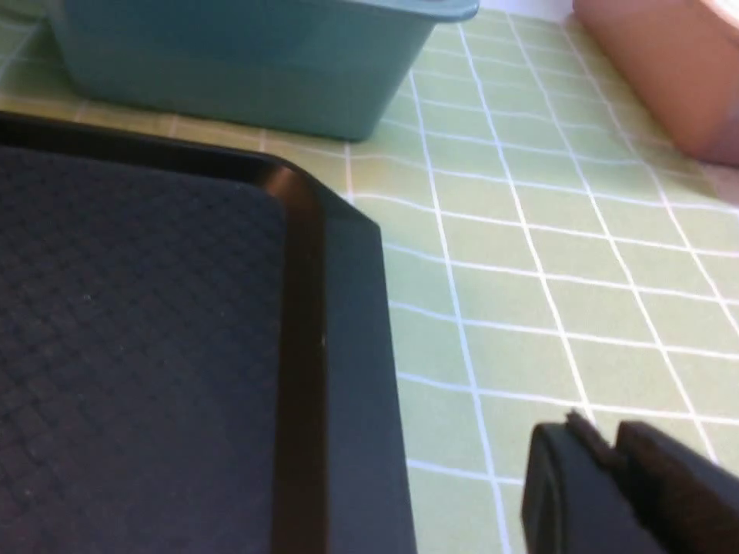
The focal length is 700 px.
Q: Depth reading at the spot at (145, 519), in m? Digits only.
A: 0.206
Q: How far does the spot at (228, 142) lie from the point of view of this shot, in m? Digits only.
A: 0.369
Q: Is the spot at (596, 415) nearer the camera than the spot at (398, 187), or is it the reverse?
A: spot at (596, 415)
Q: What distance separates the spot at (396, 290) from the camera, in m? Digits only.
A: 0.306
